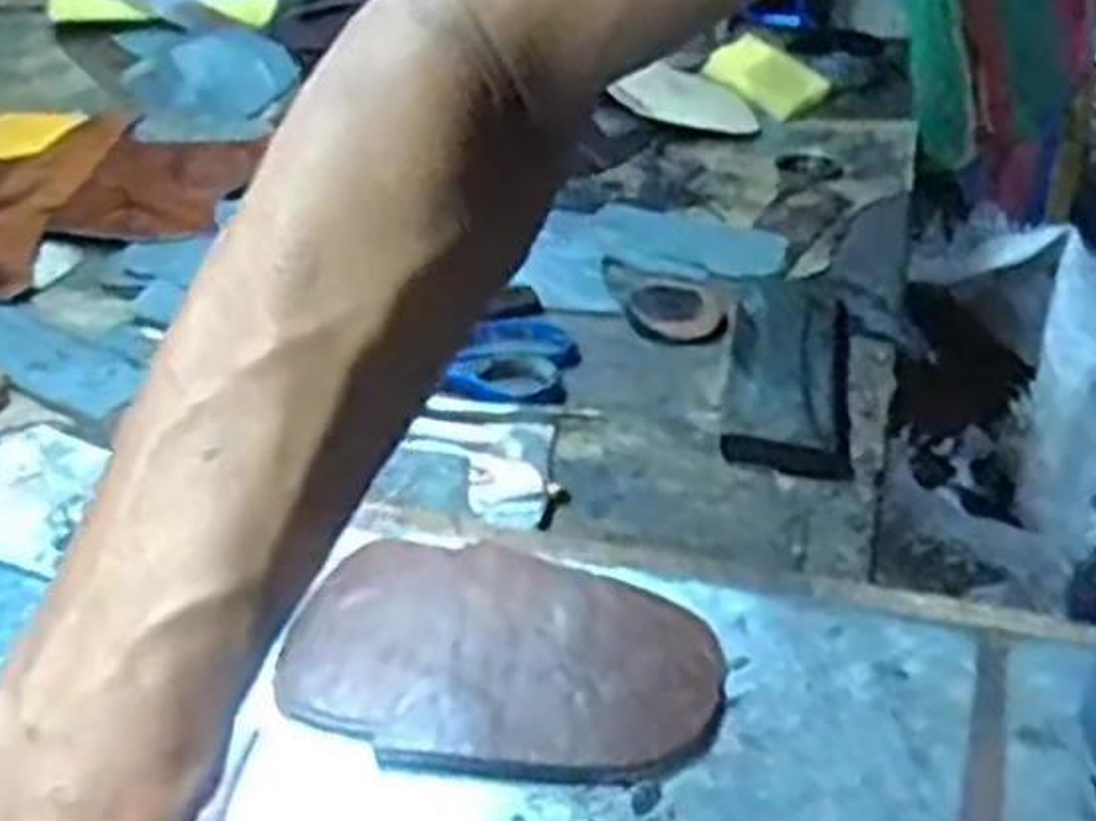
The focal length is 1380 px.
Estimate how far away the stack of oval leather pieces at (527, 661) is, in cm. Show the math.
Opposite edges: (283, 641), (725, 685)
Physical size ≈ 16.0 cm
Size in pixels = √((725 - 283)² + (685 - 641)²) = 444 px
Depth = focal length · physical size / size in pixels = 1380 · 16.0 / 444 = 49.7 cm
